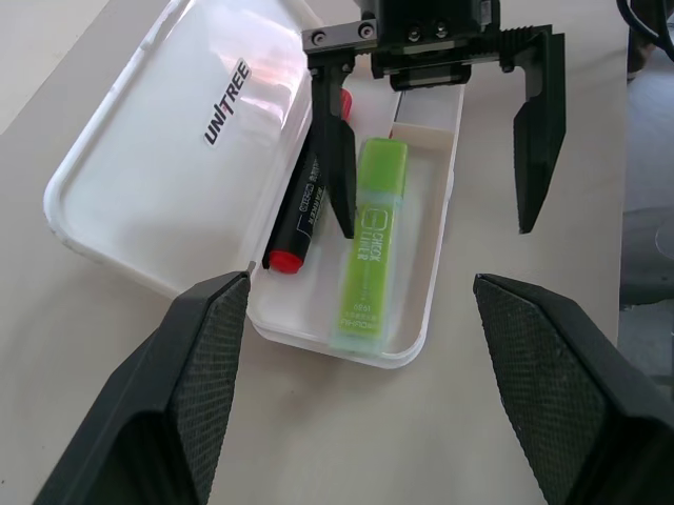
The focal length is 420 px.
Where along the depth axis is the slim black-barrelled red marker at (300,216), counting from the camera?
Approx. 8.4 in.
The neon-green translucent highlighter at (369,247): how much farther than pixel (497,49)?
Approx. 1.9 in.
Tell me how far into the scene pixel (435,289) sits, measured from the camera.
Approx. 8.2 in.
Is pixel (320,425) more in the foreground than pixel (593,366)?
No.
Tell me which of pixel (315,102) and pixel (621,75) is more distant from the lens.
Pixel (621,75).
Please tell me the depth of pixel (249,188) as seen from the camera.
Approx. 8.5 in.
